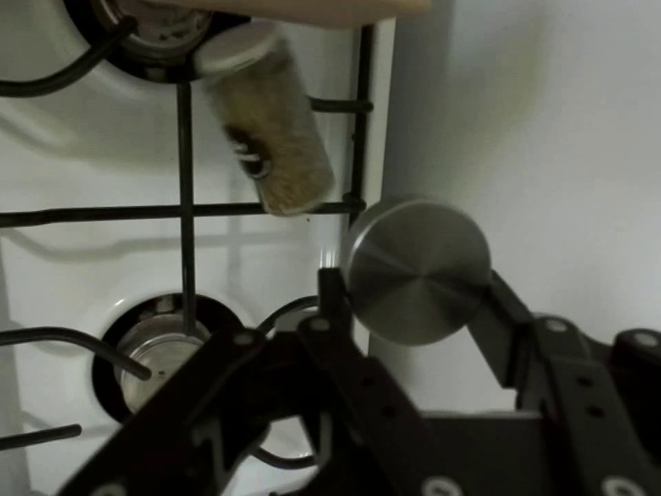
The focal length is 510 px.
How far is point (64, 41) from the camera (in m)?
0.26
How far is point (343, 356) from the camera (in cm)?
10.8
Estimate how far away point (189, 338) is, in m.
0.32
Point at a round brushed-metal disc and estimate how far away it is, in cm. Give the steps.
Location: (419, 269)
Opposite edges: (398, 197), (437, 341)
Apparent span = sqrt((437 - 398)**2 + (341 - 197)**2) = 149 px
Real span ~ 4.6 cm
Depth = focal length * real span / apparent span = 510 * 4.6 / 149 = 15.7 cm
